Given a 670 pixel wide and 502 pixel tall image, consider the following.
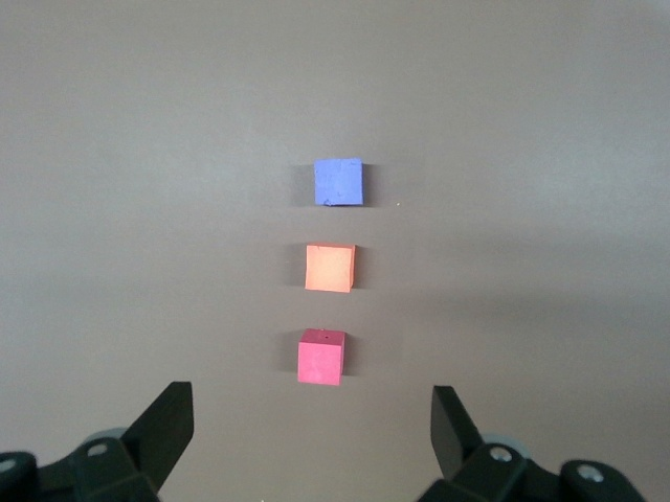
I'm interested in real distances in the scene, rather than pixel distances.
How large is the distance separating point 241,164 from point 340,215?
0.164 m

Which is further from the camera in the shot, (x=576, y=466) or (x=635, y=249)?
(x=635, y=249)

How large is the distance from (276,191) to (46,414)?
0.548 m

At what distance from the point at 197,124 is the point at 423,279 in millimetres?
401

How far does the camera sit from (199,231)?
0.614 meters

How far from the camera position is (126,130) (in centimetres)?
60.1

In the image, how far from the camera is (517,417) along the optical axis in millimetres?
610

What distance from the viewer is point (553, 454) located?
2.011ft

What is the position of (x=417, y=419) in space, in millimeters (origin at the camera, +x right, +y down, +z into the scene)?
(122, 254, 624)

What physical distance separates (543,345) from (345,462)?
35.5 cm

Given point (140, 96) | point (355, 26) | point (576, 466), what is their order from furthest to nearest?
1. point (140, 96)
2. point (355, 26)
3. point (576, 466)

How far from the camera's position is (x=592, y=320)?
58.1cm

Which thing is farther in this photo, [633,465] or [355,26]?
[633,465]

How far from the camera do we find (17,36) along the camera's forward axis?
59.6cm

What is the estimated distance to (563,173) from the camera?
0.556 metres

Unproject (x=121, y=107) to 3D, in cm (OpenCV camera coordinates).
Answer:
(-32.1, -22.0, 59.6)

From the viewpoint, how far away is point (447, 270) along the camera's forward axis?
59.0 cm

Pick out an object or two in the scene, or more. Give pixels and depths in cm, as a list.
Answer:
- purple-blue cube (338, 182): 53.0 cm
- pinkish-red cube (320, 358): 56.5 cm
- orange block (330, 267): 55.2 cm
